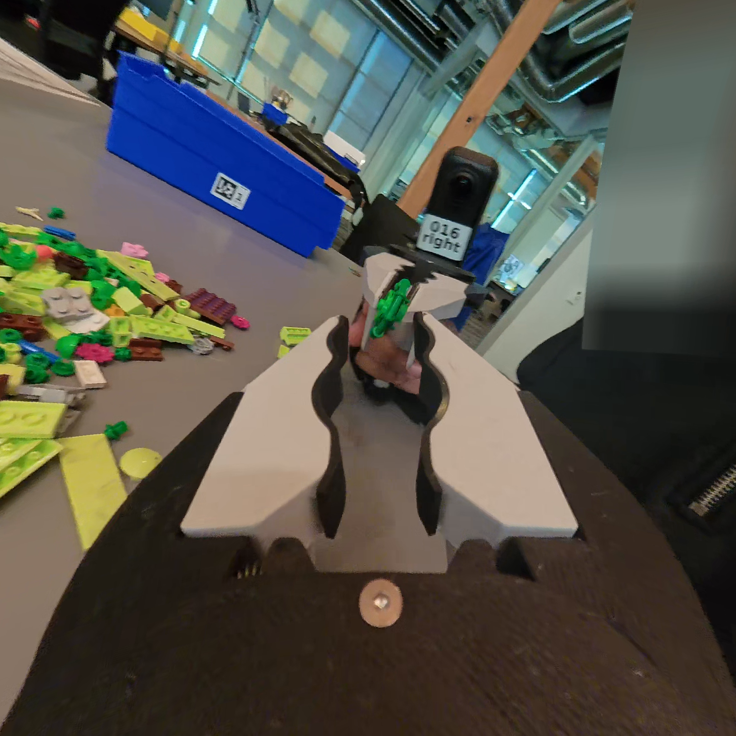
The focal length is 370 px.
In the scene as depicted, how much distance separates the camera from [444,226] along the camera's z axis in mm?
288

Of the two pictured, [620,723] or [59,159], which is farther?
[59,159]

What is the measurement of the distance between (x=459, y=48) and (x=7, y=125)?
5.143 metres

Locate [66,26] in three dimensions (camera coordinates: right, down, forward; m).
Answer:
(-1.308, -1.494, 1.605)

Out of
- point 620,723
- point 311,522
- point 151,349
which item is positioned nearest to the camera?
point 620,723

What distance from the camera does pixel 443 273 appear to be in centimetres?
26.1

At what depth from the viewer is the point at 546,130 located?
445.6cm

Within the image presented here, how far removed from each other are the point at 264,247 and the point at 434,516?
478mm

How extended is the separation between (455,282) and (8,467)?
8.82 inches

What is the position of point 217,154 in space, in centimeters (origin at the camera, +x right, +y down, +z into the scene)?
(-18.4, -26.5, 45.1)

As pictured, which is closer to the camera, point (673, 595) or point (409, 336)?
point (673, 595)

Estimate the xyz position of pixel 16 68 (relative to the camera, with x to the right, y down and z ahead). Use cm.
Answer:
(-44.9, -38.7, 47.9)

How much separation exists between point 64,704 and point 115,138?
0.549m

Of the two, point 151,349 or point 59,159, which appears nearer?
point 151,349

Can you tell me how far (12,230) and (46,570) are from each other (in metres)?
0.214

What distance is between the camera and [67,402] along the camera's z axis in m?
0.156

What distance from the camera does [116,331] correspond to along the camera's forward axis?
206 millimetres

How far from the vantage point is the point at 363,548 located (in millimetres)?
195

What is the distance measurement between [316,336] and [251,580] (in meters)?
0.075

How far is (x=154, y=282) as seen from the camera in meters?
0.257

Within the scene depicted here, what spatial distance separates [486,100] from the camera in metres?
2.450

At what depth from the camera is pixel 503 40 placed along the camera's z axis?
7.543 ft

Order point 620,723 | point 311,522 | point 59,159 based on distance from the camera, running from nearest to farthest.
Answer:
point 620,723, point 311,522, point 59,159
